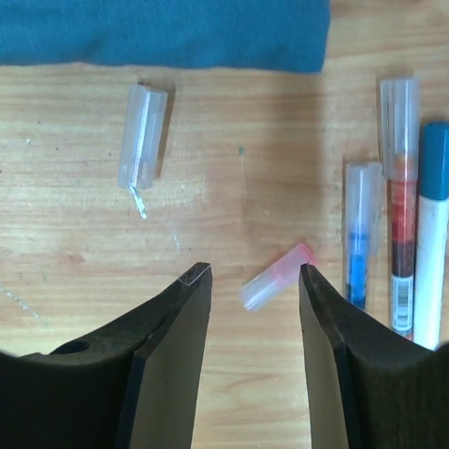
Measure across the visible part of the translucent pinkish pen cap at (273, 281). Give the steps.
Actual size ≈ 4.3 cm
Edge pixels: (243, 304), (312, 252)
Size in the image = √((312 - 243)² + (304 - 252)²) = 86 px
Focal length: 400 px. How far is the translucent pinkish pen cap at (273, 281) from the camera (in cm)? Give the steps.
Distance from the camera = focal length · actual size / size in the image = 400 · 4.3 / 86 = 20.0 cm
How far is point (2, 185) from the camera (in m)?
0.177
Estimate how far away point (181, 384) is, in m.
0.099
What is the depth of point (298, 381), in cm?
21.9
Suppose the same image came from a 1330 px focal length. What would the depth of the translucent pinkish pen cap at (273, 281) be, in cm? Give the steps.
Distance from the camera = focal length · actual size / size in the image = 1330 · 4.3 / 86 = 66.5 cm
